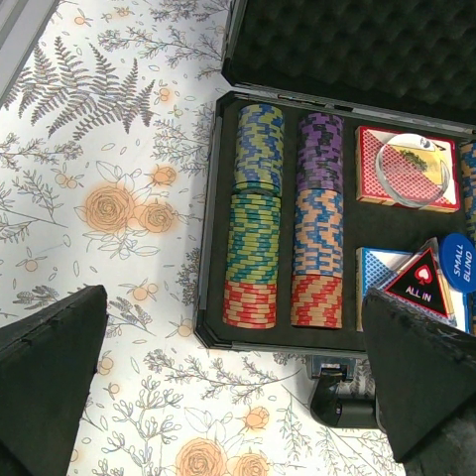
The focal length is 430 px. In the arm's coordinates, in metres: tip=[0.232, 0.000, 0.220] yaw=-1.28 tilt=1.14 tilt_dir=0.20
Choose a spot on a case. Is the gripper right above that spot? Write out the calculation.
Case: pixel (475, 69)
Going straight down, the gripper lands at: (184, 329)
Gap right in the image ≈ 0.229 m
Gap up in the image ≈ 0.210 m
Image right, in the arm's axes = (cos(yaw), sin(yaw)) = (cos(-1.28), sin(-1.28)) = (0.287, -0.958)
Image up, in the arm's axes = (-sin(yaw), cos(yaw)) = (0.958, 0.287)
Move = gap right × image right + gap up × image up = 0.229 × (0.287, -0.958) + 0.210 × (0.958, 0.287) = (0.267, -0.159) m
Goal = tip + move = (0.232, 0.000) + (0.267, -0.159) = (0.499, -0.159) m
Distance to move = √(0.267² + (-0.159)²) = 0.311 m
Lined up (within 0.02 m)? 0.311 ≥ 0.02, so no
